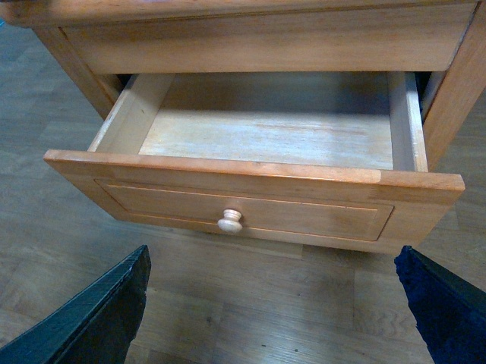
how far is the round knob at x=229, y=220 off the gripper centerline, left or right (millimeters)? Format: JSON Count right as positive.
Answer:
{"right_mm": -22}
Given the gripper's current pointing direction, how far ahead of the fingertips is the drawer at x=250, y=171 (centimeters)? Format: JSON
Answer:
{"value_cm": 14.2}
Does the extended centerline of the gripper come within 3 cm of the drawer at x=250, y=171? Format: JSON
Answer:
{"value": false}
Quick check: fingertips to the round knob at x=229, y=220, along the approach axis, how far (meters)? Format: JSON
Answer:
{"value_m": 0.165}
